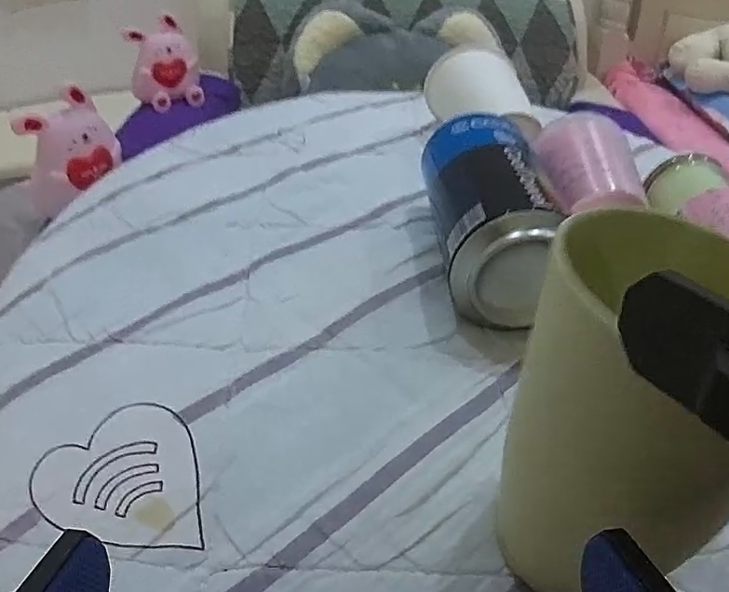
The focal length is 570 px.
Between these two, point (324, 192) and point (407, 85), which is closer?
point (324, 192)

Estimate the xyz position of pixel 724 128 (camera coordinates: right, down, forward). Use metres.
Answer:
(0.676, -0.336, 0.899)

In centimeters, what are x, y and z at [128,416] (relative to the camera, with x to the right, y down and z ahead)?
(-8.8, 4.3, 19.6)

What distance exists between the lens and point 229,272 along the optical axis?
0.883 feet

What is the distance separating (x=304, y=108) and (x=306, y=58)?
0.531 meters

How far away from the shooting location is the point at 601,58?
1.124m

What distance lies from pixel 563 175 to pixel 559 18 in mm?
882

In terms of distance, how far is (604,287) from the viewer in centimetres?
14.7

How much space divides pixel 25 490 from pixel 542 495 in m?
0.168

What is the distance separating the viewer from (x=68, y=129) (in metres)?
0.528

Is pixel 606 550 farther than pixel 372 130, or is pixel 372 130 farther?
pixel 372 130

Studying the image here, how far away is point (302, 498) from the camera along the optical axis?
0.573ft

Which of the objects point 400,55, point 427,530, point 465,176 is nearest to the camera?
point 427,530

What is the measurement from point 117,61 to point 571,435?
135.5cm

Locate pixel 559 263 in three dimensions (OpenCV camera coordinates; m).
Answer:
(0.041, -0.007, 0.116)

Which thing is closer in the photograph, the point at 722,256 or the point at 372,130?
the point at 722,256

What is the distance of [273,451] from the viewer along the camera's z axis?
0.189m

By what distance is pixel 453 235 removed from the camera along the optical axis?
0.237 metres

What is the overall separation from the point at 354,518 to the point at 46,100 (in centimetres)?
142.5

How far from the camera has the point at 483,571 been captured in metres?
0.156

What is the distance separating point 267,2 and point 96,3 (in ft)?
1.496

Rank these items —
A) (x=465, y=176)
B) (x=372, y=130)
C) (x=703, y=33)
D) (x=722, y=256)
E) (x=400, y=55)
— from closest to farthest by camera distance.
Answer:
(x=722, y=256), (x=465, y=176), (x=372, y=130), (x=400, y=55), (x=703, y=33)

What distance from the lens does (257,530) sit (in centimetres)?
16.4
